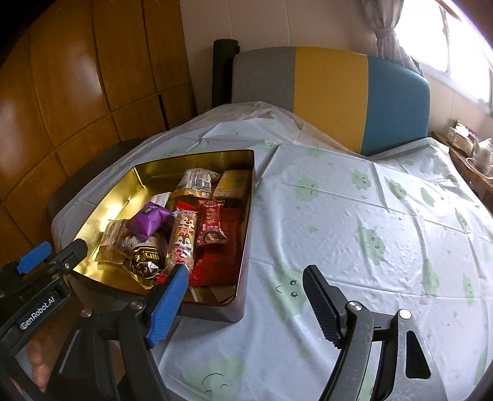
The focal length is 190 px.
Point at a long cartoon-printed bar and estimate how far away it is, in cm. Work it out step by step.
Location: (183, 241)
Edge pixels: (169, 241), (194, 245)
Apparent size = √((194 − 169)² + (245 − 241)²) = 25 px
Physical size ≈ 2.8 cm
Depth = focal length × physical size ÷ apparent size = 190 × 2.8 ÷ 25 = 21.3 cm
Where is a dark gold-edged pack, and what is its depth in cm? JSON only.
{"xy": [146, 259], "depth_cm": 19.0}
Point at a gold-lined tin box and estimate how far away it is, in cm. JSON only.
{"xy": [123, 182], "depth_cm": 33.0}
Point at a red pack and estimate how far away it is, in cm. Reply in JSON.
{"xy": [211, 227], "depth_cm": 21.6}
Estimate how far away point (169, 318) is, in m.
0.076
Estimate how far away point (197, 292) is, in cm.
18.5
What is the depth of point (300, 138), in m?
0.733
